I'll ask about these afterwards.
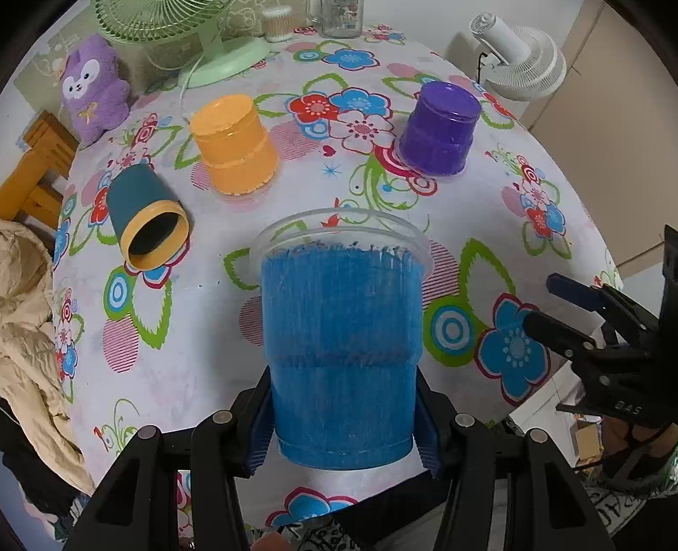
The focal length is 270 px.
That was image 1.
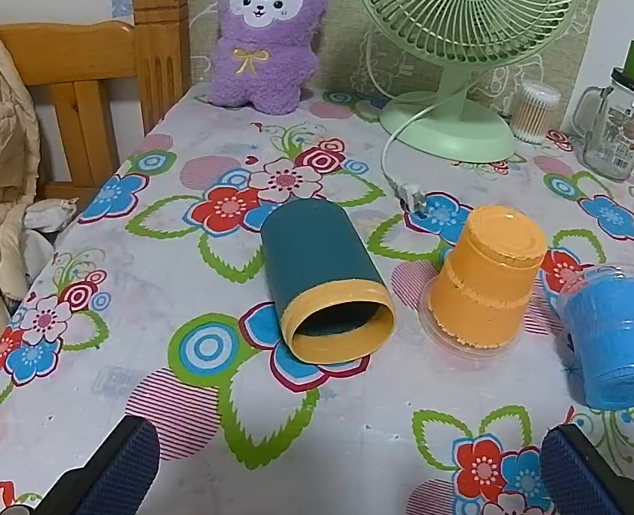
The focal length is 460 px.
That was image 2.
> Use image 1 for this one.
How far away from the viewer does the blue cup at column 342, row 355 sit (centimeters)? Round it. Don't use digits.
Eight centimetres
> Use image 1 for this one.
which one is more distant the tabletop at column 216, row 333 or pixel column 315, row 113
Pixel column 315, row 113
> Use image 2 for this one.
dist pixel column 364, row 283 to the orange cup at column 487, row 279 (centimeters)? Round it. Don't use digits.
Seven centimetres
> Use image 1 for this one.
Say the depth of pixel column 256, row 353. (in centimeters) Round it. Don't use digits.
Nineteen centimetres
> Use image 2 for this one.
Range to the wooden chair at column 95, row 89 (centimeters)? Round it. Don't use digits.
Sixty-one centimetres
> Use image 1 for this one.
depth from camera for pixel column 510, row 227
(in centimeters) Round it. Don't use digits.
Twenty-two centimetres
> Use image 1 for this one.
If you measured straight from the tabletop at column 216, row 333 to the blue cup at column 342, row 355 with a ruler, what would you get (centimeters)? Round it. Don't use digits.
Fifteen centimetres
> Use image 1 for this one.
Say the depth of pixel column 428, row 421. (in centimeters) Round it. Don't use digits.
Seven centimetres
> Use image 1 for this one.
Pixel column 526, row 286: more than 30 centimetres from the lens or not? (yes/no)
No
